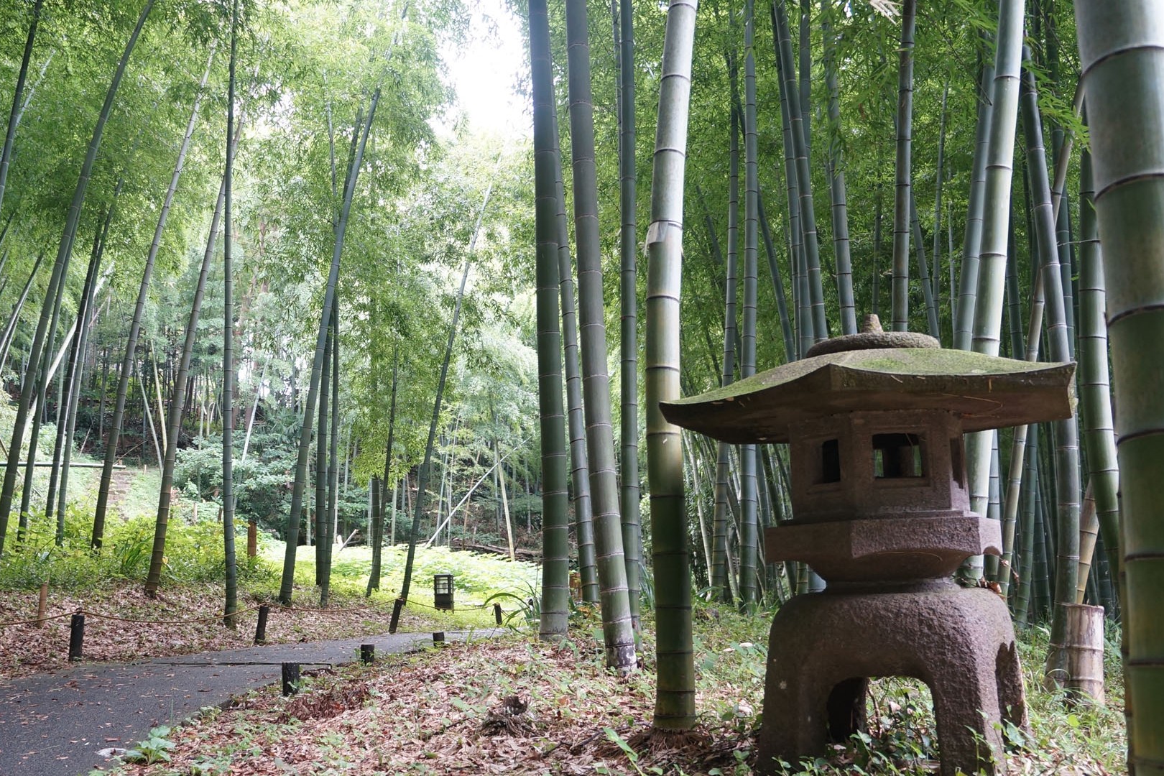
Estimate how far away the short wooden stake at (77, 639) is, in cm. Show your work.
Opposite edges: (78, 611), (74, 661)
True size ≈ 37.3 cm
Apparent size = √((78 - 74)² + (661 - 611)²) = 50 px
Focal length ≈ 840 px
Depth = focal length × true size / apparent size = 840 × 37.3 / 50 = 626.6 cm
